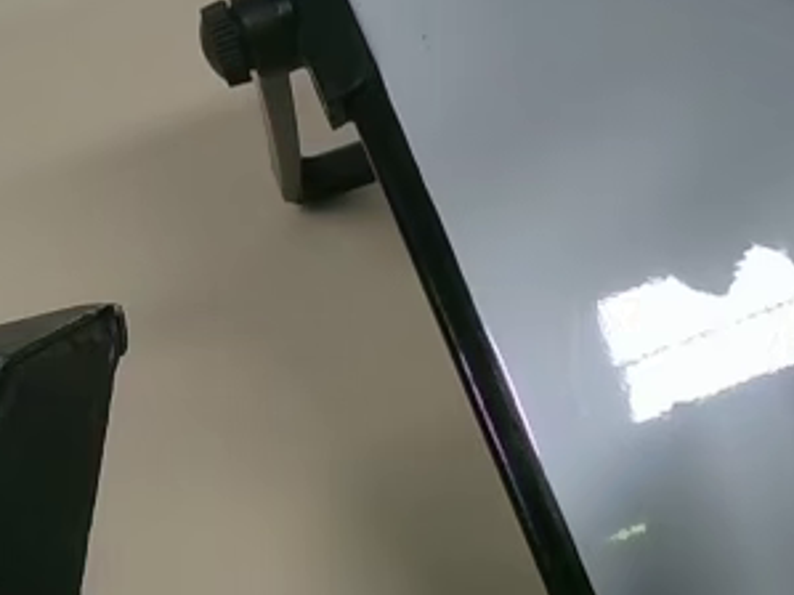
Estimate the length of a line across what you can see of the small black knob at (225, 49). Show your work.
Actual size ≈ 1.2 cm
Edge pixels: (212, 3), (236, 85)
Size in pixels = sqrt((236 - 212)^2 + (85 - 3)^2) = 85 px
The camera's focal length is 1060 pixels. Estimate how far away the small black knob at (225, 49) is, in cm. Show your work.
Depth = focal length * actual size / size in pixels = 1060 * 1.2 / 85 = 15.0 cm
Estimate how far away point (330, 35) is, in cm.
14.1
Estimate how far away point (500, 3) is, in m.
0.146
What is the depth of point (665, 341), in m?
0.128
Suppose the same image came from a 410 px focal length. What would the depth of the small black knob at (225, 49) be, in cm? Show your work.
Depth = focal length * actual size / size in pixels = 410 * 1.2 / 85 = 5.8 cm
